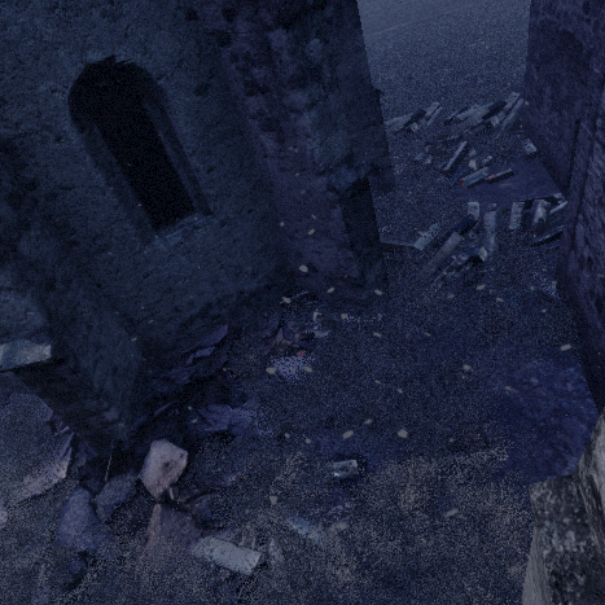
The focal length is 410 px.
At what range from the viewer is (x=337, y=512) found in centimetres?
419

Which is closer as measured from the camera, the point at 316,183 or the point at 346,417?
the point at 346,417

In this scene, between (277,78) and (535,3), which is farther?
(535,3)

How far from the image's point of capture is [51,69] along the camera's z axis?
4.26 m

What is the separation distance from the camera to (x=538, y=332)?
4997mm

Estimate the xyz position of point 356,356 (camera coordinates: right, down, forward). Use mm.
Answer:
(732, 747, 5488)

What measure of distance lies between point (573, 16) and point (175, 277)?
704 centimetres

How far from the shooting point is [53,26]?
4.14m

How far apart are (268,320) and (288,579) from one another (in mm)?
3783

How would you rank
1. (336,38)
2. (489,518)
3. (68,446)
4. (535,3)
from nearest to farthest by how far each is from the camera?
(489,518) < (68,446) < (336,38) < (535,3)

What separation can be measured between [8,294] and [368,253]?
4.15 metres

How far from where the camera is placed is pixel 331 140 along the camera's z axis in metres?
4.98

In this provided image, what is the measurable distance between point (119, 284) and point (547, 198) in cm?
707

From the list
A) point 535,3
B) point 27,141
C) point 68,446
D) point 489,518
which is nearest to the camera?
point 489,518

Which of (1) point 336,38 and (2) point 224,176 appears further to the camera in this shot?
(1) point 336,38

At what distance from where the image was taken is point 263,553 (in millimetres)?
3940

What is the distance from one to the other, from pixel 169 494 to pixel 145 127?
4161mm

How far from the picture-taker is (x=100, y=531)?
4471 mm

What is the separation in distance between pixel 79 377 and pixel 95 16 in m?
3.54

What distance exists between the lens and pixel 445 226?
7.25m

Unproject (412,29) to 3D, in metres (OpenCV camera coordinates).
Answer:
(5.36, -13.12, 21.11)

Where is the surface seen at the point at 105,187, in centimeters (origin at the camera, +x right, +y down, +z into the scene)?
(-225, -130, 491)

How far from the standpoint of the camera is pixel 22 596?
417 centimetres
